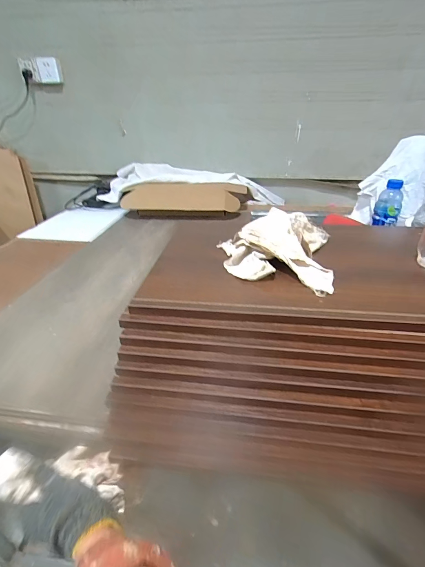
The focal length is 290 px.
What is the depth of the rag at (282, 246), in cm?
54.0
